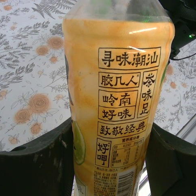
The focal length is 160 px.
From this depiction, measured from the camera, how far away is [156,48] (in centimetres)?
6.9

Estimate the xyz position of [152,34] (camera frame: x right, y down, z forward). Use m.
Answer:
(0.022, -0.026, 0.065)

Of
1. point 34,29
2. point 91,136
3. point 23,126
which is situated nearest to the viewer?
point 91,136

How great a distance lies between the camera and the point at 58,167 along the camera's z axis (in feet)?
0.287

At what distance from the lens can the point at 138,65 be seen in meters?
0.069

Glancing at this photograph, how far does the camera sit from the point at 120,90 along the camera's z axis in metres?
0.073

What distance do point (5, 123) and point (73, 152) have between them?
0.928 feet

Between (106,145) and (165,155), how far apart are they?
0.102 ft

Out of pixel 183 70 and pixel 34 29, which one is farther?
pixel 183 70

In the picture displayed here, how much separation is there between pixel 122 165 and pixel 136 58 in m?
0.062

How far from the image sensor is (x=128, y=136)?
8.6cm

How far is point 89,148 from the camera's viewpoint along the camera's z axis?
3.63 inches

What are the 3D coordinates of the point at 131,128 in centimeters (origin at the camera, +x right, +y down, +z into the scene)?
(1.8, 1.6, 8.4)

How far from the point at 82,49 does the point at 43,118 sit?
30.8 centimetres

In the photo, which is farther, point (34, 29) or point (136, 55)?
point (34, 29)

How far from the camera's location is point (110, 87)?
73mm

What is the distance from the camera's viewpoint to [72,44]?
7.4cm

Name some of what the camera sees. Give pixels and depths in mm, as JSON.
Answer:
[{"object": "amber bottle", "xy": [116, 81], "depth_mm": 71}]
